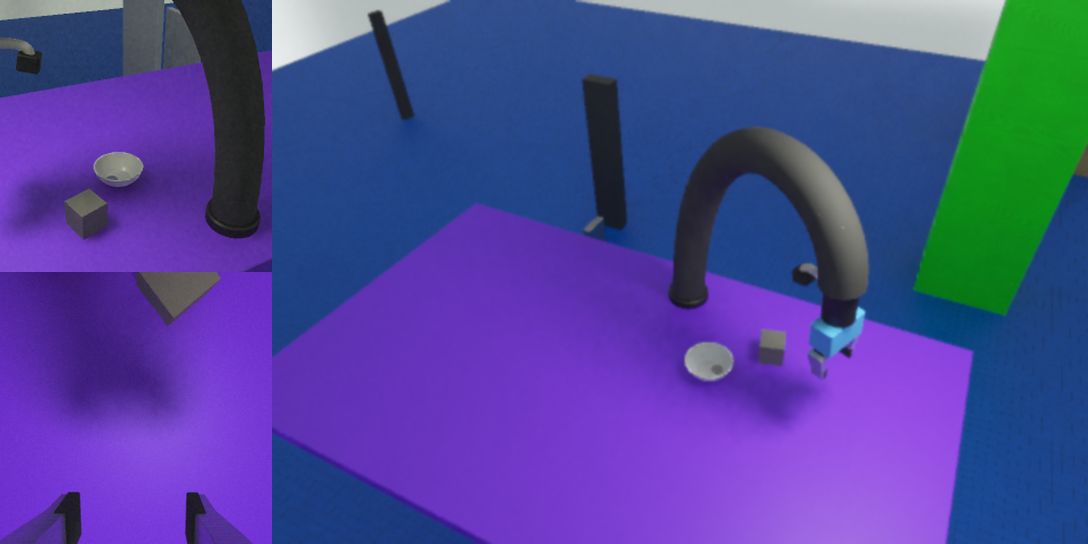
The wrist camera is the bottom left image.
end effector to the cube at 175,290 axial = 80 mm
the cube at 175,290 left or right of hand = Right
